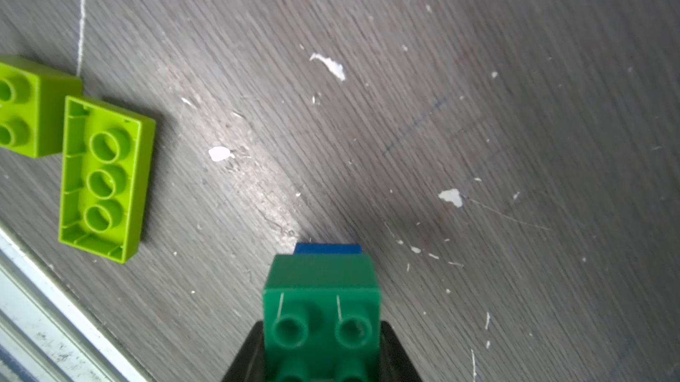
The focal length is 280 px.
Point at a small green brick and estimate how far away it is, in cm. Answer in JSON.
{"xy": [108, 147], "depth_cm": 12.2}
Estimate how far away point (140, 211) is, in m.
0.129
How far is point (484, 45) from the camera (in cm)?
10.8
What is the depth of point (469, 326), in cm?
13.9
